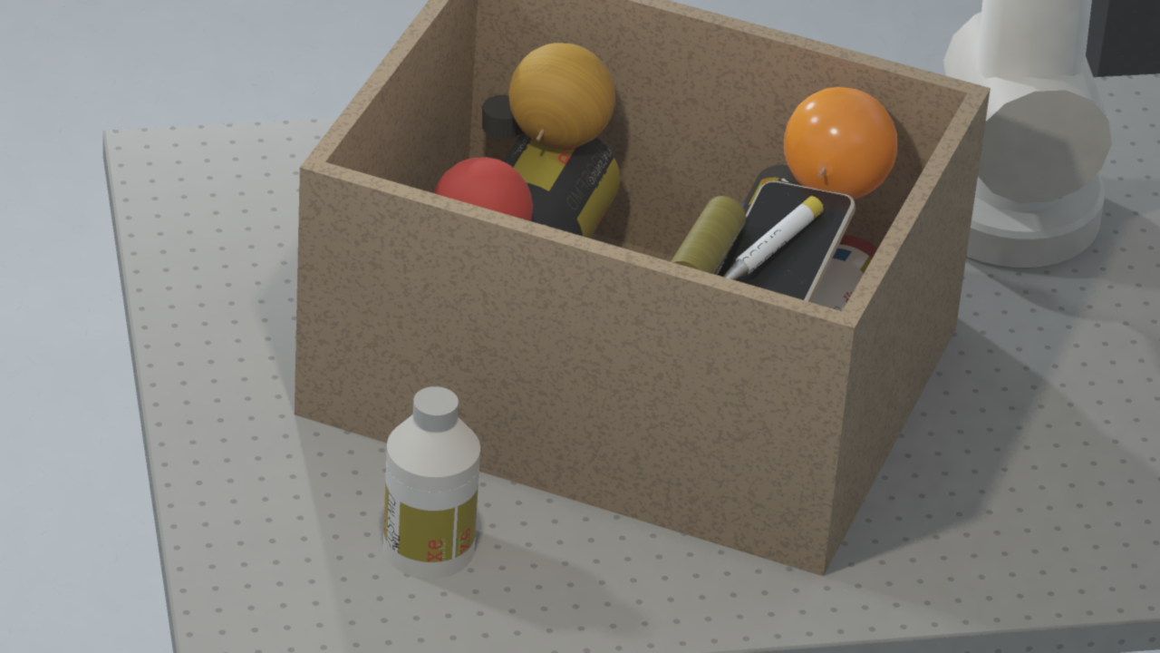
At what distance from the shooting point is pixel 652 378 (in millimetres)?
2958

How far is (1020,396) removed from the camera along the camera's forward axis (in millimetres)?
3168

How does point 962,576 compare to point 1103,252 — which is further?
point 1103,252

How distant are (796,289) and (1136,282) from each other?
1.232 feet

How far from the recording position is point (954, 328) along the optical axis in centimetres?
321.9

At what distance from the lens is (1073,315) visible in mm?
3247

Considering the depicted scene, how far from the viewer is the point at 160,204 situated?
328.7 cm

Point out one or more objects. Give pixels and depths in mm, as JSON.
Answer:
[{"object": "cap", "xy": [499, 118], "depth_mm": 3175}, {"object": "cylinder", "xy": [711, 235], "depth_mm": 3020}]

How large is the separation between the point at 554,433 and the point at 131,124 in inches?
65.69

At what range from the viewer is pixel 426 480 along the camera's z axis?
292.3cm

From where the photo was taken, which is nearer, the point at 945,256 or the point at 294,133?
the point at 945,256

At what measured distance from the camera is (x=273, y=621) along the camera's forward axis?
2.936 m

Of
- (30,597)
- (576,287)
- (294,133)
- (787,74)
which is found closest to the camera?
(576,287)

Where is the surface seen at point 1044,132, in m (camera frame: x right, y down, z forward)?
(0.343, -0.143, 3.218)

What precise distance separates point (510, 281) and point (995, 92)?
1.507ft

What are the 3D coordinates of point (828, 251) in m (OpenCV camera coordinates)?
(0.173, -0.052, 3.037)

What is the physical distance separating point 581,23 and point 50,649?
3.489 ft

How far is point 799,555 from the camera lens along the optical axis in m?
3.001
